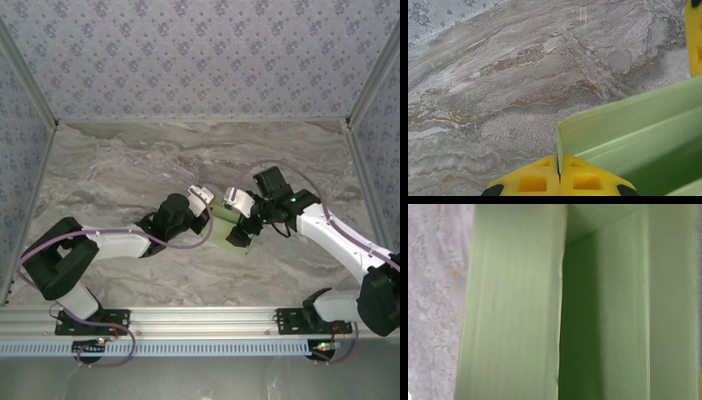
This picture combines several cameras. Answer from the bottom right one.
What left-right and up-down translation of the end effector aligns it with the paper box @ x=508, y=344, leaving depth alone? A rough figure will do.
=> Needs 7 millimetres to the left and 1 millimetre up to point at the paper box @ x=508, y=344.
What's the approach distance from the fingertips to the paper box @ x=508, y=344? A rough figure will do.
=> 21 millimetres ahead.
